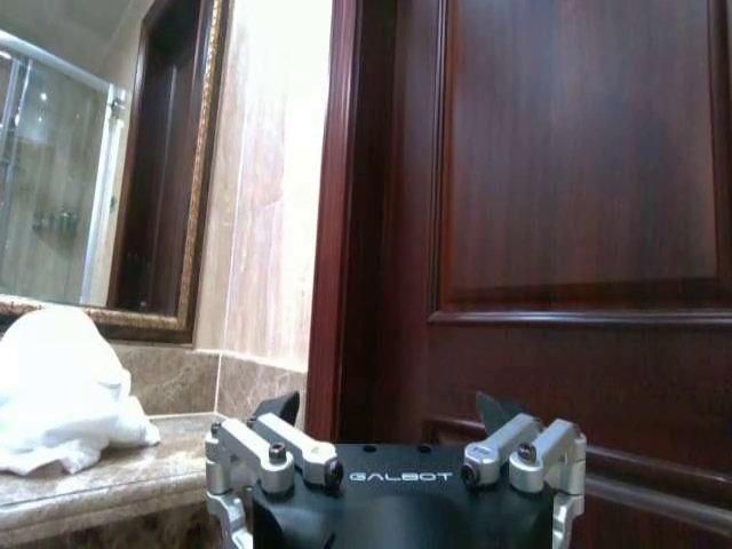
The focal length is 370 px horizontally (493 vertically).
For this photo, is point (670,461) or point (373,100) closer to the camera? point (670,461)
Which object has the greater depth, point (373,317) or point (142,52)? point (142,52)
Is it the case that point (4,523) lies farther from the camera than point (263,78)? No.
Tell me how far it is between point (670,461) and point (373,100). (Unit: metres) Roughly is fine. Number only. 0.65
